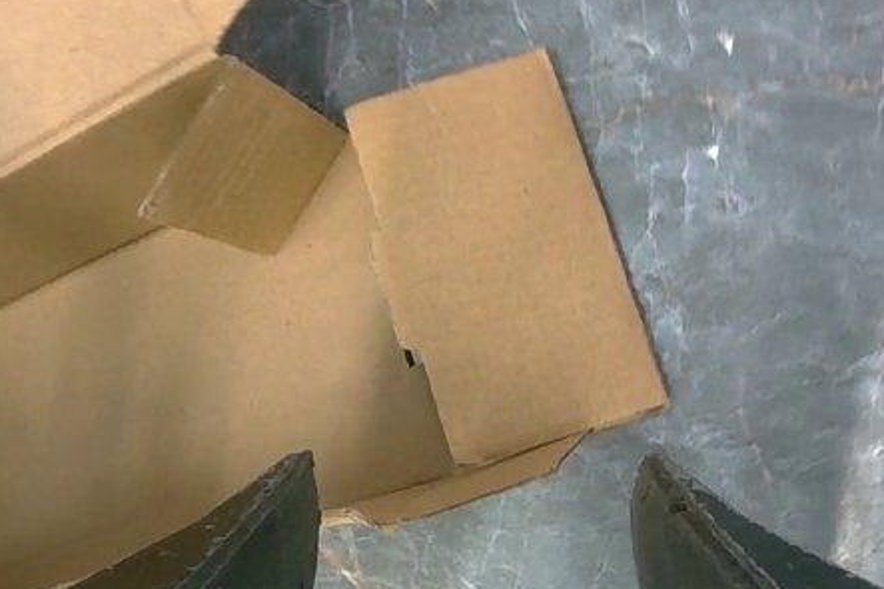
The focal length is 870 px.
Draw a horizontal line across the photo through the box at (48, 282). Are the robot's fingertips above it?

No.

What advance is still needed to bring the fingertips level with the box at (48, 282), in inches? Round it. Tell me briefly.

Along the tool axis, the box at (48, 282) sits beyond the tool tip by 4 inches.

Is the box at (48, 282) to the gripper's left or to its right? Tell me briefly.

Aligning the TCP with the box at (48, 282) requires a shift to the left.

